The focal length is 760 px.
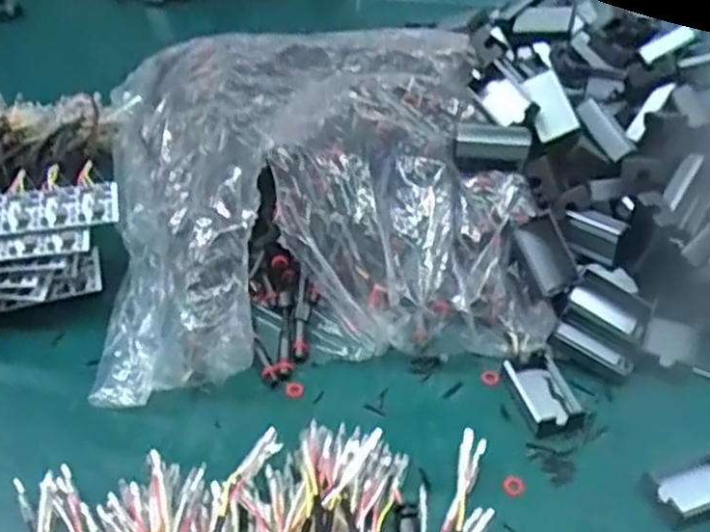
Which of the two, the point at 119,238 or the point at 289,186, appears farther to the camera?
the point at 119,238

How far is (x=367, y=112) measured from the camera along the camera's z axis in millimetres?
507

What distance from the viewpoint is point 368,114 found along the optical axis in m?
0.506

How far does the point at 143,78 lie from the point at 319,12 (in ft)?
1.067

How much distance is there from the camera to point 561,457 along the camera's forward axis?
44.2cm

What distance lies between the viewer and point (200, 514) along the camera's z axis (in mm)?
393

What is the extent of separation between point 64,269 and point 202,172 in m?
0.114

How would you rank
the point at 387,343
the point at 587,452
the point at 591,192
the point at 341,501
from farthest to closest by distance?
the point at 591,192, the point at 387,343, the point at 587,452, the point at 341,501

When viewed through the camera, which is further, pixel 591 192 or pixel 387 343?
pixel 591 192

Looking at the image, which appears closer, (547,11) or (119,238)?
(119,238)

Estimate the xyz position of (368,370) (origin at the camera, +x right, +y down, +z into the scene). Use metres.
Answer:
(0.009, 0.067, 0.488)

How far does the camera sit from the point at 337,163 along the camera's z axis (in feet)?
1.538

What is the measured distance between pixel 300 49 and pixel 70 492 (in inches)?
14.87

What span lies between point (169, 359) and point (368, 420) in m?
0.127

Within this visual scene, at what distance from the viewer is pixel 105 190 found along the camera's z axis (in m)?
0.514

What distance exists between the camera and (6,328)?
0.513m

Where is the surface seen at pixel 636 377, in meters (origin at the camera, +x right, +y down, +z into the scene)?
(0.173, 0.069, 0.478)

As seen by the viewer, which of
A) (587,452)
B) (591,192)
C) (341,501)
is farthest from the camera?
(591,192)

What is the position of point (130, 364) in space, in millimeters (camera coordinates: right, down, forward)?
(-143, 63, 477)

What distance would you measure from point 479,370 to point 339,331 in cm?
9.6

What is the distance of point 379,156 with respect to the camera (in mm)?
486

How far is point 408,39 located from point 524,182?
18.1 cm

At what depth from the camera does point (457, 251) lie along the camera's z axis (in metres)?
0.489
